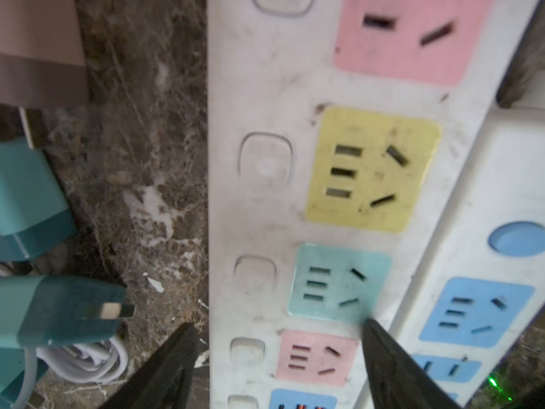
which way should the gripper go, right or left, to give the teal plug more room?

right

The teal plug is the target. Which way does the blue-socket power strip have to move in the image to reach it, right or left?

left

To put the blue-socket power strip at the teal plug, which way in the frame must it move? Answer with up or down.

down

